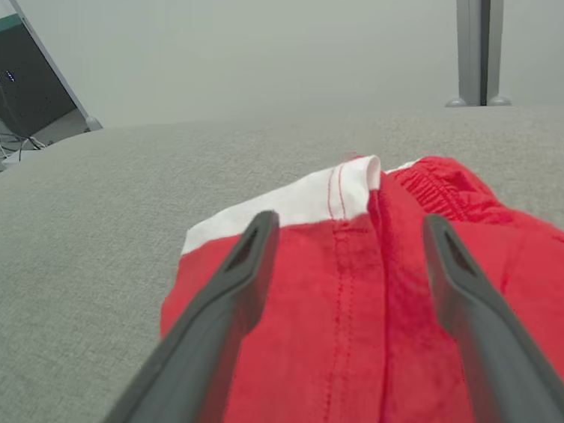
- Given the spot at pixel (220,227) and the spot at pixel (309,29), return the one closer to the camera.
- The spot at pixel (220,227) is nearer the lens.
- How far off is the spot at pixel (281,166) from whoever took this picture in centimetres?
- About 30.9 centimeters.
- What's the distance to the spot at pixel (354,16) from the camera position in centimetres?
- 57.9 centimeters.
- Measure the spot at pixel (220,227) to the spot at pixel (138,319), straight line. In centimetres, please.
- I get 7.5 centimeters.
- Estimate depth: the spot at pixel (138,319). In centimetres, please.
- The depth is 22.0 centimeters.
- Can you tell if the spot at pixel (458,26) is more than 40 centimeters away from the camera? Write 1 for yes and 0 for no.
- 1
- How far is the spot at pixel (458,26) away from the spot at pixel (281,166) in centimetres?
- Close to 41.7 centimeters.
